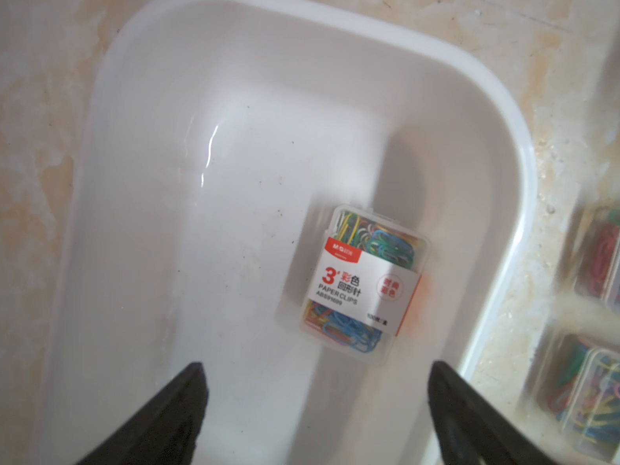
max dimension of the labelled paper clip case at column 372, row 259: 7.0cm
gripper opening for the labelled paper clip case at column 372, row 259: 4.9cm
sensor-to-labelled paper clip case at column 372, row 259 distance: 13.0cm
